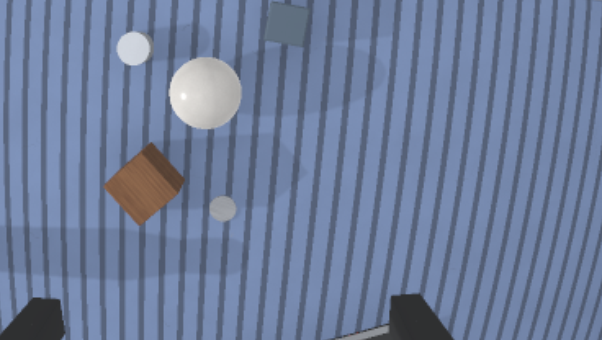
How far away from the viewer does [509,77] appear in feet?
1.61

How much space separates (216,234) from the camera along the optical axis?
507 mm

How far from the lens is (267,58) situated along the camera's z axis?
1.547 feet

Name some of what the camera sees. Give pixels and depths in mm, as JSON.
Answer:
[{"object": "block", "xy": [287, 23], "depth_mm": 435}, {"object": "cylinder", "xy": [134, 48], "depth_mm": 442}, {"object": "cube", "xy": [144, 183], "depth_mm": 446}, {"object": "ball", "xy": [205, 93], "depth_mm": 419}, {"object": "coin", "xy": [223, 208], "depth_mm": 499}]

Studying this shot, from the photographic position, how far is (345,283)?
0.53 m

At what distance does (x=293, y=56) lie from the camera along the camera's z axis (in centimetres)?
47.3

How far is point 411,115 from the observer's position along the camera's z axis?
0.49m
